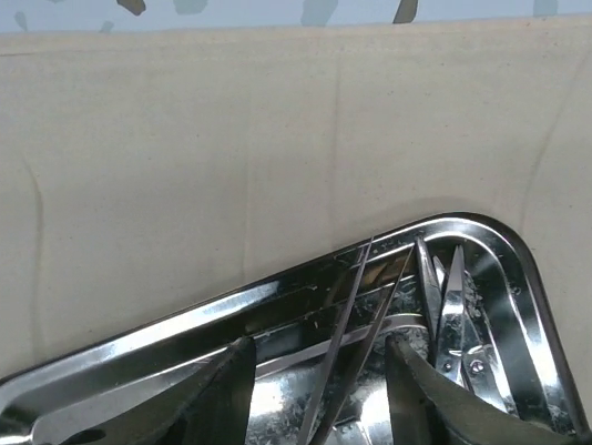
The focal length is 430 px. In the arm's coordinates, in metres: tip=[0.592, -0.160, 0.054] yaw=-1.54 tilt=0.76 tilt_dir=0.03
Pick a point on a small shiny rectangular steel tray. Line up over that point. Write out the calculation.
Small shiny rectangular steel tray: pixel (41, 405)
Going straight down, the gripper lands at: (324, 324)
Error right in the picture ≈ -0.118 m
Error up in the picture ≈ -0.035 m
Picture right, in the arm's axes = (cos(yaw), sin(yaw)) = (cos(-1.54), sin(-1.54)) = (0.031, -1.000)
Picture up, in the arm's axes = (-sin(yaw), cos(yaw)) = (1.000, 0.031)
Move = error right × picture right + error up × picture up = -0.118 × (0.031, -1.000) + (-0.035) × (1.000, 0.031) = (-0.039, 0.117) m
Goal = tip + move = (0.592, -0.160) + (-0.039, 0.117) = (0.553, -0.043) m
Distance to move = √((-0.039)² + 0.117²) = 0.123 m
Lined up to begin with (within 0.02 m)? 0.123 ≥ 0.02, so no
